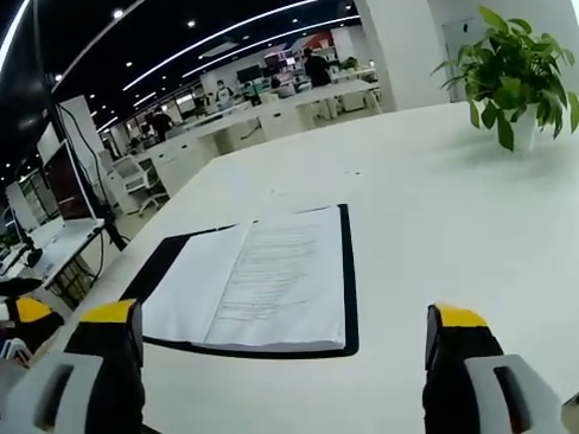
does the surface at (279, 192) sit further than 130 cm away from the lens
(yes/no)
no
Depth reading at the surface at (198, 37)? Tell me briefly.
Close to 397.2 cm.
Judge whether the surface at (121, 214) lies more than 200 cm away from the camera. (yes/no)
yes
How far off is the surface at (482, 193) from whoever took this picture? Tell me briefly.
Depth: 37.5 cm.
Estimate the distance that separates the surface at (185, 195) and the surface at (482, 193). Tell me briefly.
~92.7 cm
